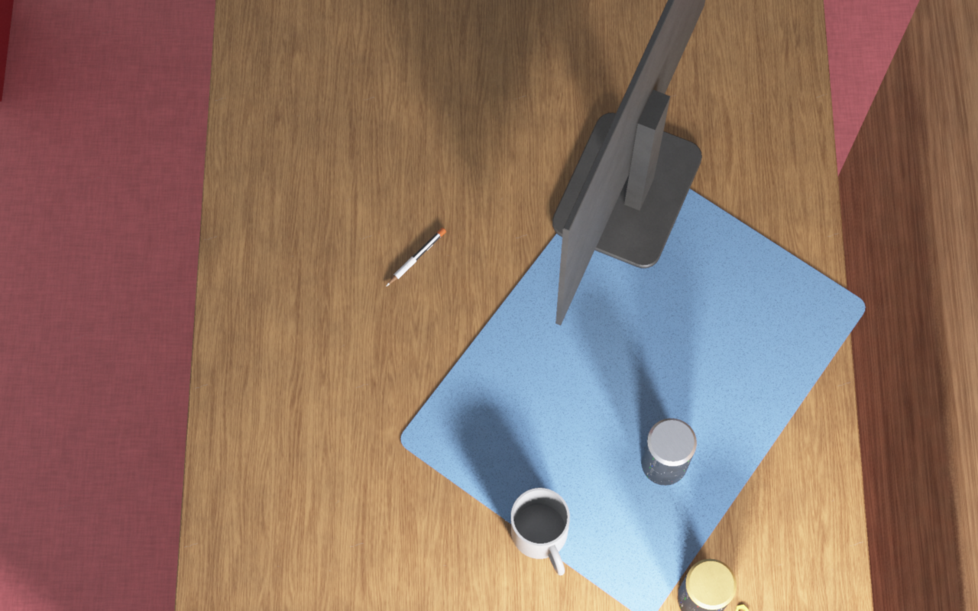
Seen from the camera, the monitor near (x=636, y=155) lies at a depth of 2.20 m.
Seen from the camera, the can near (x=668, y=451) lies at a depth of 2.12 m.
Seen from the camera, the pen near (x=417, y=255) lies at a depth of 2.35 m.
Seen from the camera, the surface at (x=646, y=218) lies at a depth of 2.36 m.
